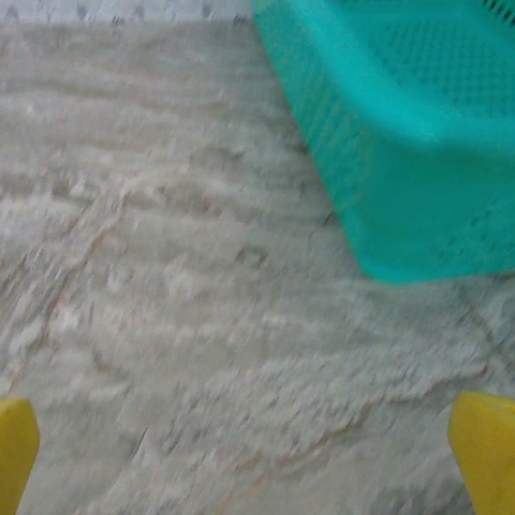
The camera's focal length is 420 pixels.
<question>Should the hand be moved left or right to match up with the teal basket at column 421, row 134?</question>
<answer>Right.</answer>
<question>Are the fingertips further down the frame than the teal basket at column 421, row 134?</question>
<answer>Yes.</answer>
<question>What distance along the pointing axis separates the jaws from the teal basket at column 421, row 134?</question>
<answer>Around 2.7 cm.</answer>
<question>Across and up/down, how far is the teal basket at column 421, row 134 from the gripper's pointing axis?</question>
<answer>4.0 cm to the right / 5.7 cm up.</answer>
